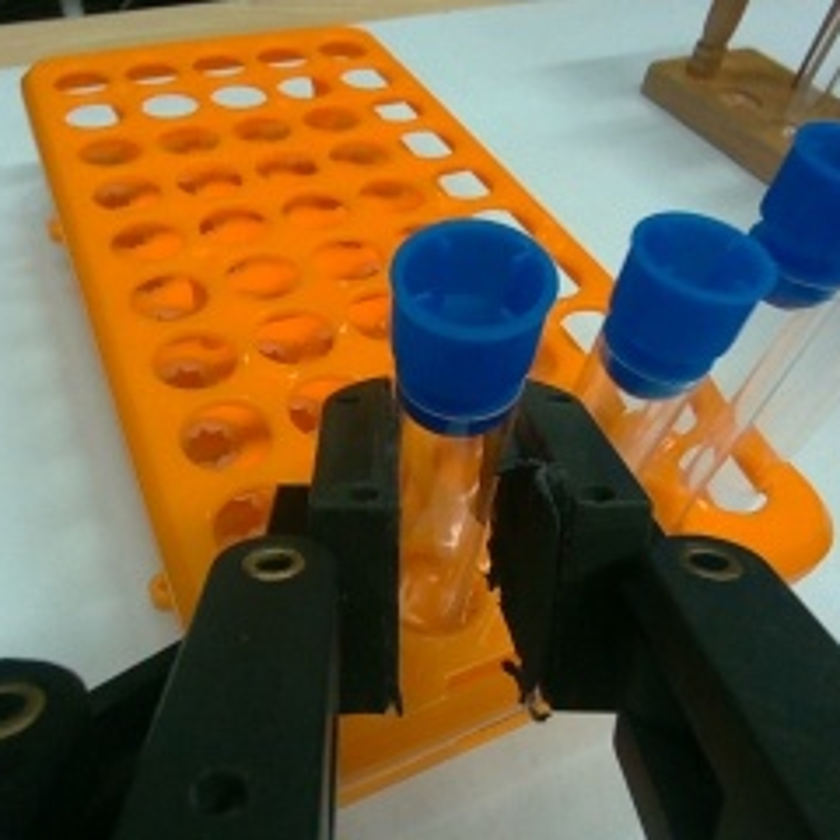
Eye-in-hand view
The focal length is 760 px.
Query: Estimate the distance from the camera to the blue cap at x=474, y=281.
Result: Approx. 7.0cm.
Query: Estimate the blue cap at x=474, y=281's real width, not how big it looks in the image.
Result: Approx. 1.3cm.
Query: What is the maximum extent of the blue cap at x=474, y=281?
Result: Approx. 2.0cm.
